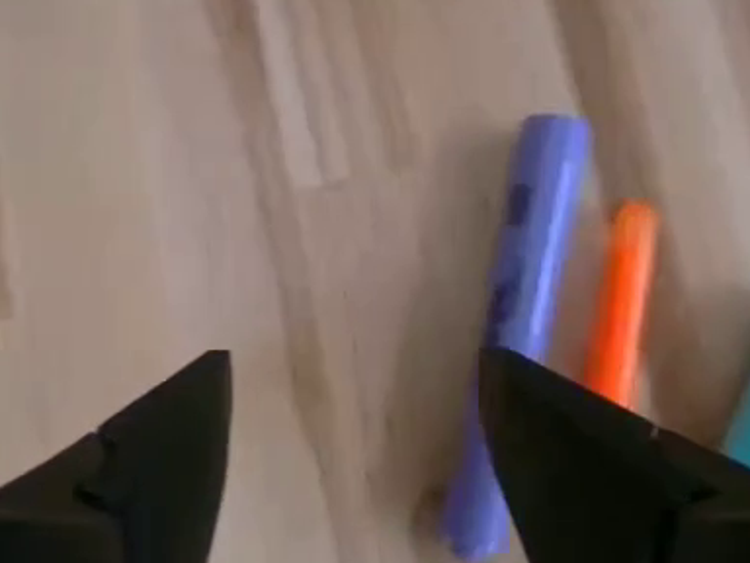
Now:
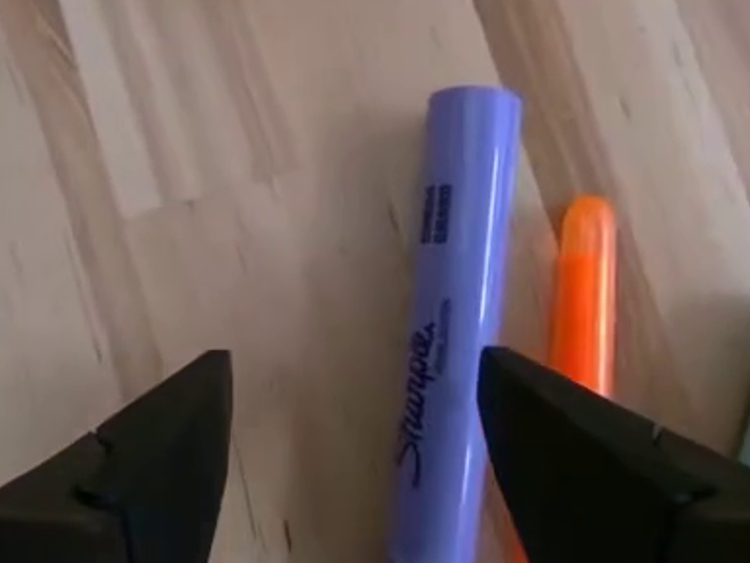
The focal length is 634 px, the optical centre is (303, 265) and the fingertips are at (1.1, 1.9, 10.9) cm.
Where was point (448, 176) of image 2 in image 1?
[529, 182]
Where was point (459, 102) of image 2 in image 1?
[543, 126]
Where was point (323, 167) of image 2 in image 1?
[439, 165]
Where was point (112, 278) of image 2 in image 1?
[283, 234]
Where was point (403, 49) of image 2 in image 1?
[506, 81]
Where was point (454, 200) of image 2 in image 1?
[532, 200]
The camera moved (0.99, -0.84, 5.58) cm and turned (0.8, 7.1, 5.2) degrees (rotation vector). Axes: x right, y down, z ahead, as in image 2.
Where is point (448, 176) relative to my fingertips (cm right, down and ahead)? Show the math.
In image 1: (529, 182)
Lens distortion: small, but the shift is too small to rely on once the turn is undone
Depth by eye ≈ 12.4 cm
Right of the camera = (x − centre x) × depth / focal length = (448 − 303) × 12.4 / 634 = 2.8 cm
Down from the camera = (y − centre y) × depth / focal length = (176 − 265) × 12.4 / 634 = -1.7 cm
From the fingertips = (right, down, depth) − fingertips = (2.8, -1.7, 12.4) − (1.1, 1.9, 10.9) = (1.7, -3.6, 1.5) cm
Between the fingers? no
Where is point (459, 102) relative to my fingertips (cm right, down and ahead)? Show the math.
In image 1: (543, 126)
Lens distortion: small
Without the rotation = (543, 126) rotated by (-0.8, -7.1, -5.2) degrees = (444, 123)
Shift in y = 123 − 102 = 21 px
Pixels from centre = 123 − 265 = -142 px
Depth = (focal length × move down − pixels from centre × move ahead) / shift = (634 × (-0.84) − (-142) × 5.58) / 21 = (-532.56 − (-792.36)) / 21 = 259.8 / 21 = 12.4 cm
Right of the camera = (x − centre x) × depth / focal length = (459 − 303) × 12.4 / 634 = 3.1 cm
Down from the camera = (y − centre y) × depth / focal length = (102 − 265) × 12.4 / 634 = -3.2 cm
From the fingertips = (right, down, depth) − fingertips = (3.1, -3.2, 12.4) − (1.1, 1.9, 10.9) = (2.0, -5.1, 1.5) cm
Between the fingers? no
